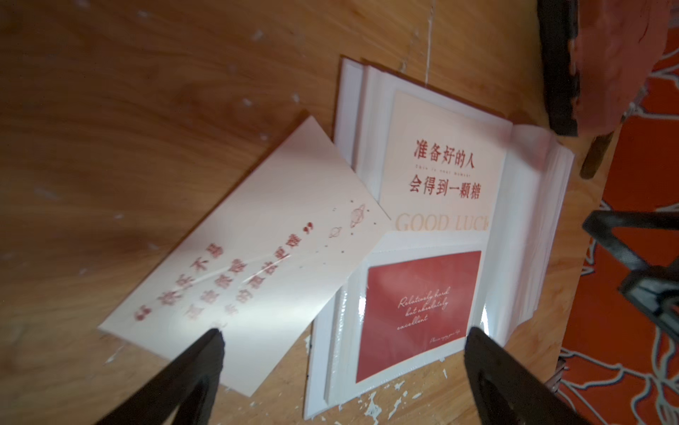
**Judged from the camera's view, is the sentence 'the white card seen at (260, 266) is not on the gripper's right' true or false?**
true

**Sliding the white card seen at (260, 266) away from the red card seen at (421, 293)? Push it left or right, as the camera sees it?**
left

**If I tell the robot to shift its gripper rightward in the camera frame, will that help it reach the red card seen at (421, 293)?**
yes

**If an editor dragged the two together until they overlapped, respecting occlusion by depth, which of the white card seen at (260, 266) or the red card seen at (421, 293) would get covered?**
the red card

